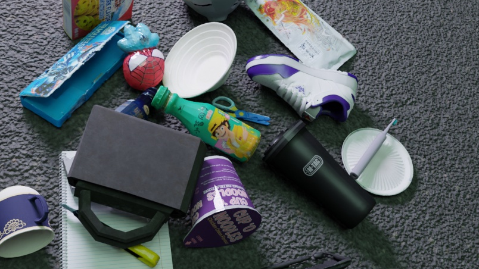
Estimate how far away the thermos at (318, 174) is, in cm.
102.1
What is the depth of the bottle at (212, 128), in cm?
102.1
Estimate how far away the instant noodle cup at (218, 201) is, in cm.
94.1
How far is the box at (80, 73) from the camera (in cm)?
103.5
